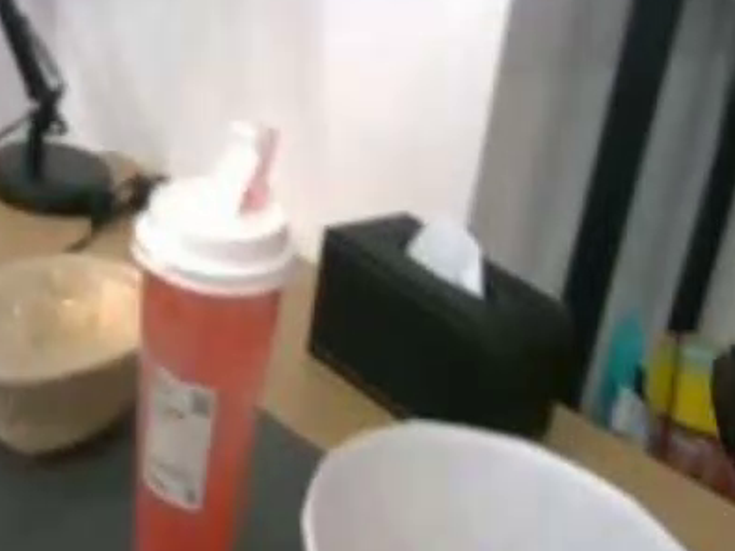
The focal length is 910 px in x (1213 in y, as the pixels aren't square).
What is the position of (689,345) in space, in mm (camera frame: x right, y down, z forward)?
(377, 64, 1112)

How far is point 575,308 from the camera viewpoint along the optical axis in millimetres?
1062

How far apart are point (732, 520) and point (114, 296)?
551mm

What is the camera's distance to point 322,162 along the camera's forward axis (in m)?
1.063

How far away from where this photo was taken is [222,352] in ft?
1.553

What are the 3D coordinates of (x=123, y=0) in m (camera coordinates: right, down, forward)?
(-0.335, -0.280, 1.228)

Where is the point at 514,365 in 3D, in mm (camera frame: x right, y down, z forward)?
(118, 57, 758)

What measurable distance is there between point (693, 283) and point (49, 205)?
3.349 ft

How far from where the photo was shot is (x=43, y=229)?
0.962 metres

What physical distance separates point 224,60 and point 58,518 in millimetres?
638

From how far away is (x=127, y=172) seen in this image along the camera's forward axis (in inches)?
46.52

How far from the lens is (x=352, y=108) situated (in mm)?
1032

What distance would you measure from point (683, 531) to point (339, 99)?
0.506 m

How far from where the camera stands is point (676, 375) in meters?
1.080

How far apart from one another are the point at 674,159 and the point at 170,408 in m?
1.020

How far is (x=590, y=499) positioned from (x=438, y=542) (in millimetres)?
99

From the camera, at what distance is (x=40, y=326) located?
70.0 cm

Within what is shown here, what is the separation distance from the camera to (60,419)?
0.610m
